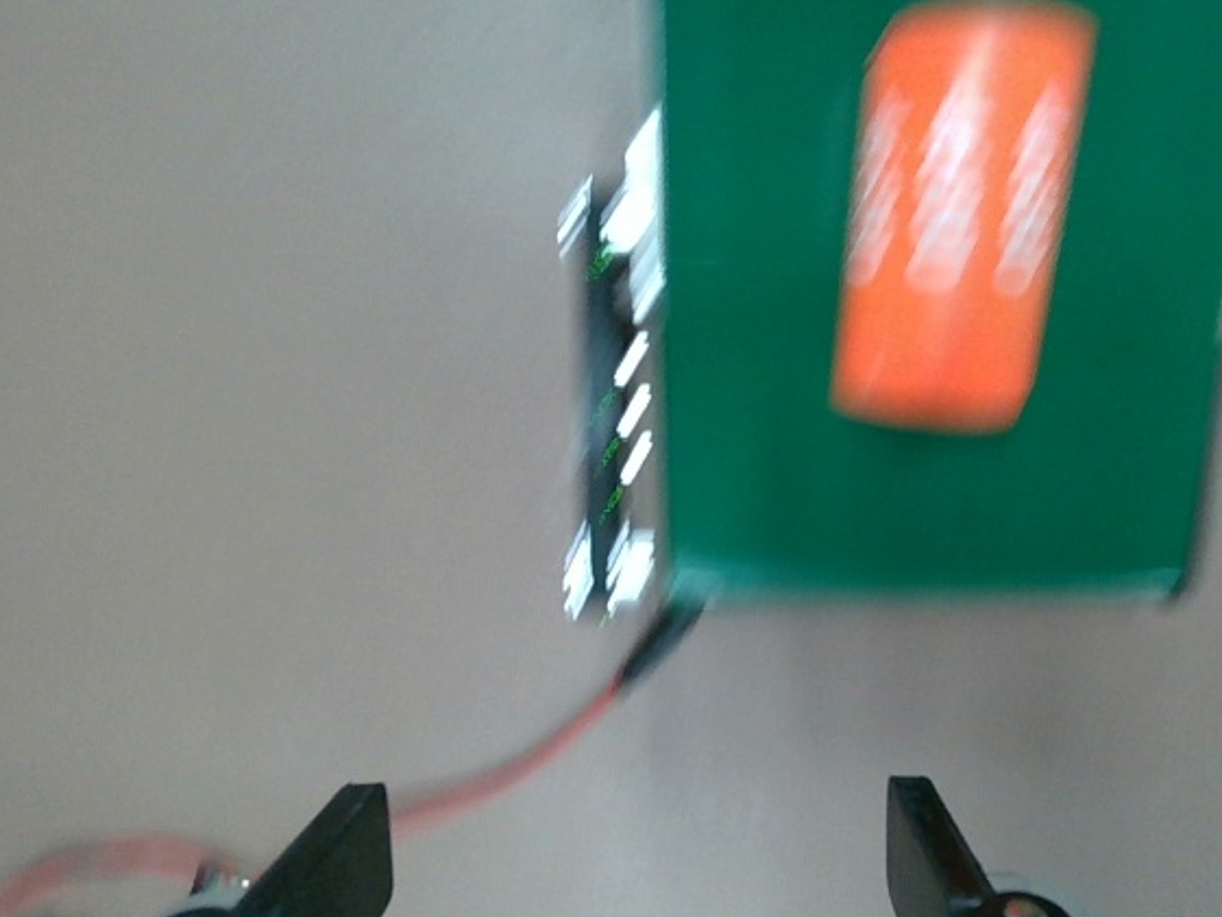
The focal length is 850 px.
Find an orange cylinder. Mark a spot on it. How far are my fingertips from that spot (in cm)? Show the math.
Where the fingertips would meet: at (644, 799), depth ≈ 16.4 cm
Orange cylinder: at (974, 101), depth ≈ 18.8 cm
Forward = object depth - fingertip depth = 18.8 - 16.4 = 2.4 cm
Right of the fingertips ≈ 7.3 cm
Down from the fingertips ≈ -14.7 cm
Total distance = √(forward² + right² + down²) = √(2.4² + 7.3² + (-14.7)²) = 16.6 cm
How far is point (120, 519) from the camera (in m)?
0.319
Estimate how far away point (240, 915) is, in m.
0.111
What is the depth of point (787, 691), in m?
0.329
